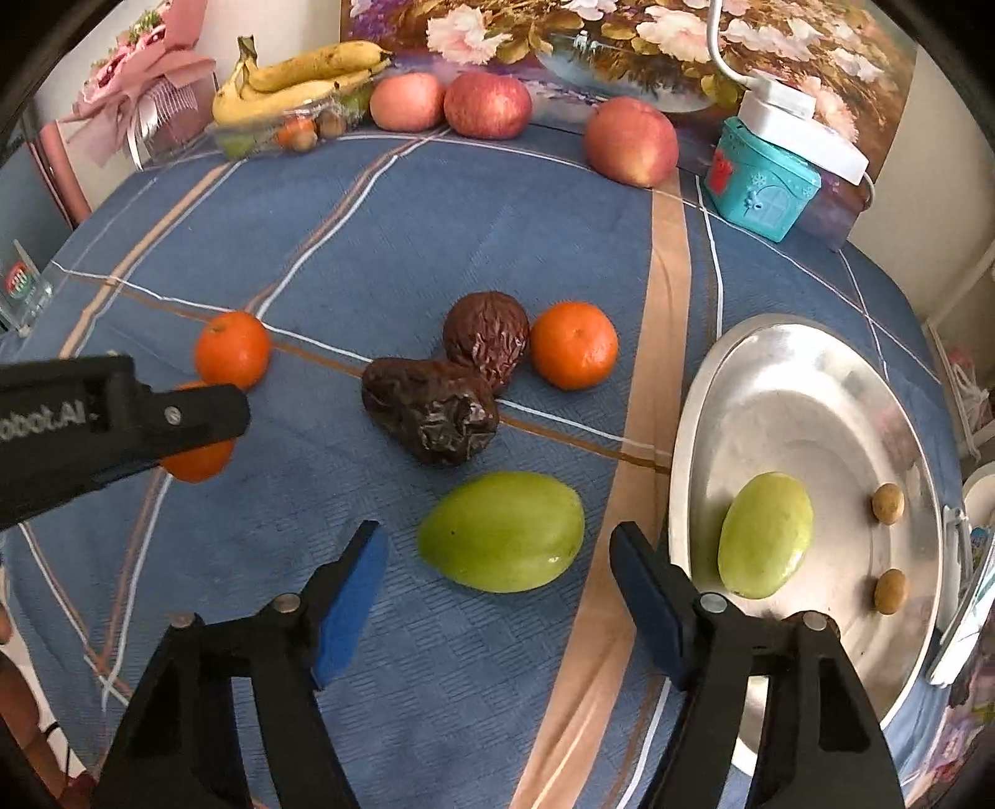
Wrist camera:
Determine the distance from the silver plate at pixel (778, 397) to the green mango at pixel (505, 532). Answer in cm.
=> 16.6
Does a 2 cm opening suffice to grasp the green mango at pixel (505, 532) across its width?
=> no
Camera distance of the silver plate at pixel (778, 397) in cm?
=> 16.3
